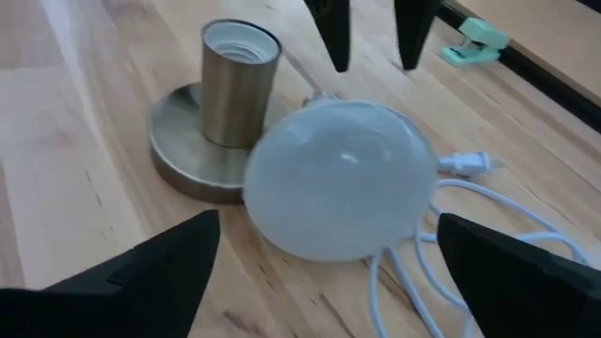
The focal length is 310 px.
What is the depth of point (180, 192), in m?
0.186
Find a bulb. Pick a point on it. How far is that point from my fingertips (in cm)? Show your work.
Where the fingertips would meet: pixel (333, 220), depth ≈ 10.9 cm
Bulb: pixel (341, 174), depth ≈ 14.2 cm
Forward = object depth - fingertip depth = 14.2 - 10.9 = 3.3 cm
Right of the fingertips ≈ 0.7 cm
Down from the fingertips ≈ -1.6 cm
Straight-line distance = √(forward² + right² + down²) = √(3.3² + 0.7² + (-1.6)²) = 3.7 cm
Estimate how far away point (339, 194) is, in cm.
14.6
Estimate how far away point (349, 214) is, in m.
0.150
